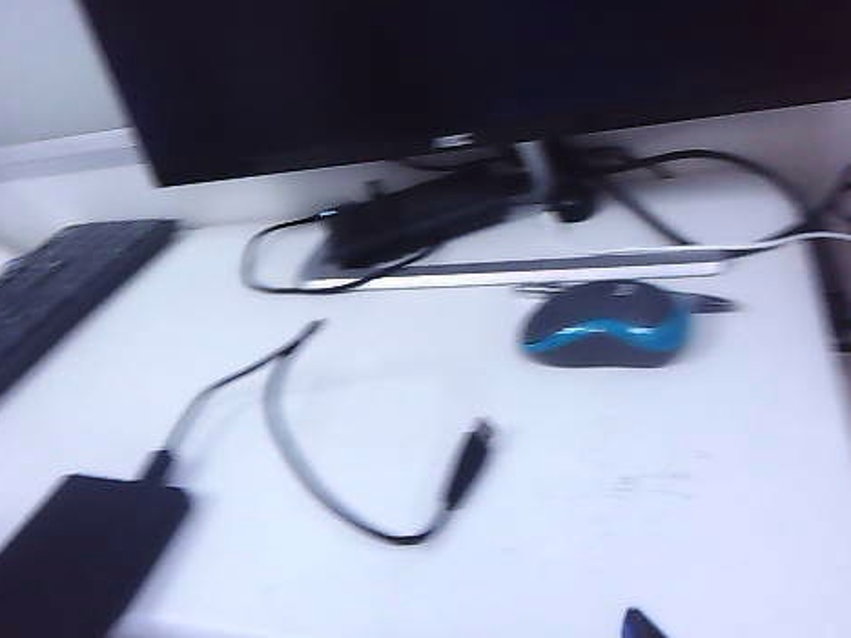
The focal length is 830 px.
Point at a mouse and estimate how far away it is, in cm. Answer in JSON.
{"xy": [598, 321], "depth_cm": 46.0}
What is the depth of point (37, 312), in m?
0.685
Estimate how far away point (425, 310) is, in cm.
57.8
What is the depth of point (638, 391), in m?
0.446
